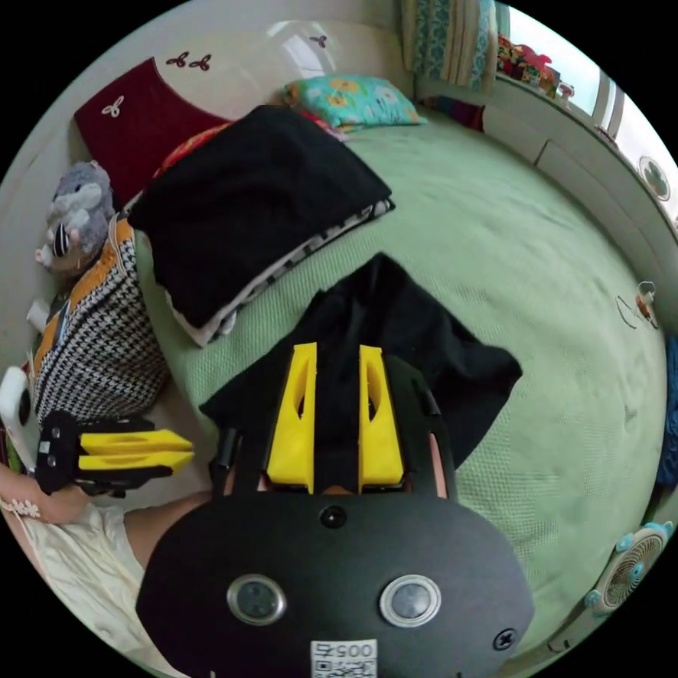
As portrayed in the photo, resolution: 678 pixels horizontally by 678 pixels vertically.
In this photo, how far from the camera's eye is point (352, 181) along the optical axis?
0.30m

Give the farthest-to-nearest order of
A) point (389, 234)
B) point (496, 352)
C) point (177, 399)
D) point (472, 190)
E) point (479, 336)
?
point (177, 399) → point (472, 190) → point (389, 234) → point (479, 336) → point (496, 352)

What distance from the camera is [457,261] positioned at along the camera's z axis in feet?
1.02

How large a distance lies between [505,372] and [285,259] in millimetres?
331

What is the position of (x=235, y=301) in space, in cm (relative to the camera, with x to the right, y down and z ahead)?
(-14.9, -5.5, 28.6)

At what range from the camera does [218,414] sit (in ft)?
0.82

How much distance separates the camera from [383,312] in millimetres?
261

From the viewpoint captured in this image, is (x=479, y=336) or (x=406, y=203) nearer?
(x=479, y=336)

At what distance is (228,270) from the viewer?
0.26 meters

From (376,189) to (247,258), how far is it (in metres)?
0.24

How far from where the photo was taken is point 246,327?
30.6 centimetres

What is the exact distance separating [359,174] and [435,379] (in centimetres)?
34.1

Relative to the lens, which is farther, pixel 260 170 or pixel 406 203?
pixel 406 203

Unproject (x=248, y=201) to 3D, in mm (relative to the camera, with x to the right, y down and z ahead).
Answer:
(-129, -198, 256)

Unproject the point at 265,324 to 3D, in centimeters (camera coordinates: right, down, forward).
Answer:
(-10.8, -2.3, 30.2)

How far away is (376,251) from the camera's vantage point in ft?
1.07

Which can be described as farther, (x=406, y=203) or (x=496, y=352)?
(x=406, y=203)

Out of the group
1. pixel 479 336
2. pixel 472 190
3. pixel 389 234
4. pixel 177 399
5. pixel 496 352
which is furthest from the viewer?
pixel 177 399

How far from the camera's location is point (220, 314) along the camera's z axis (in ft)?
0.93

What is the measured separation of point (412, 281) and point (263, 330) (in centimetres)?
21.6

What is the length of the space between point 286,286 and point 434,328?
0.22 meters

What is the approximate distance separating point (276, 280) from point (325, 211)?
13.0cm

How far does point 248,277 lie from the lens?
27.4 centimetres
